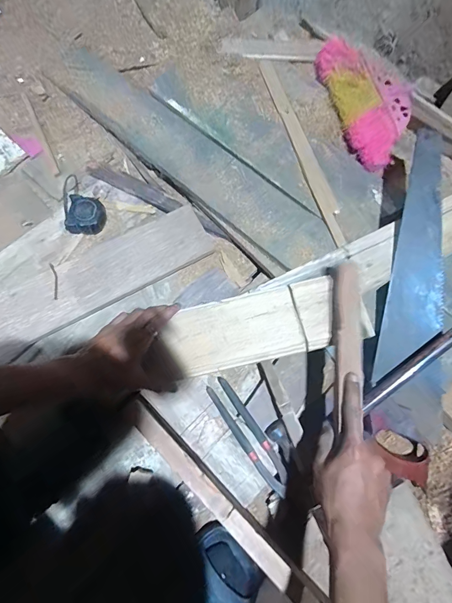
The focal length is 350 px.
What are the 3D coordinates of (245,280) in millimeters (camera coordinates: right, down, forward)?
(37, -41, 664)

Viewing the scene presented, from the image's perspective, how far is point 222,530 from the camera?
0.51 meters

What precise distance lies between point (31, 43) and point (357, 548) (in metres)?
1.08

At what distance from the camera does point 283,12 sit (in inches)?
31.82

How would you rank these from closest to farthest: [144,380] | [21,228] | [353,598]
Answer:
[353,598], [144,380], [21,228]

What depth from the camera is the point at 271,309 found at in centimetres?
52.3

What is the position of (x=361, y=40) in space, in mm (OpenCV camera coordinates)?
(289, -558, 738)

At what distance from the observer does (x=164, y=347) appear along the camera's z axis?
51.7cm

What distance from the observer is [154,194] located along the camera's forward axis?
694 mm

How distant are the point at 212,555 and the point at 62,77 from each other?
0.95m

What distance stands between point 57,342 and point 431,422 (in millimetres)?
632

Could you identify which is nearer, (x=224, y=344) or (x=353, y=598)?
(x=353, y=598)

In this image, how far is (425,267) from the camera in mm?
546

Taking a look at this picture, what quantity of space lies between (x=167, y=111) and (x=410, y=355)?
2.103 ft

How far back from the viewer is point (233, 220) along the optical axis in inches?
24.69

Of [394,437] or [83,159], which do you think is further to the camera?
[83,159]

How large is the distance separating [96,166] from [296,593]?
77.3 centimetres

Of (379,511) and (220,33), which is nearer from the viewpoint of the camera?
(379,511)

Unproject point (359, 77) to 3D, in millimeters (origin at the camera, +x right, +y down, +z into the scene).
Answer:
(258, -434, 669)

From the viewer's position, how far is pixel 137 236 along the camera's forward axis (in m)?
0.64

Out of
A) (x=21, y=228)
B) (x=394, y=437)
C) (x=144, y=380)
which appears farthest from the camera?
(x=21, y=228)

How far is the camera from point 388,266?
557 mm

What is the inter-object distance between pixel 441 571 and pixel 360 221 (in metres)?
0.54
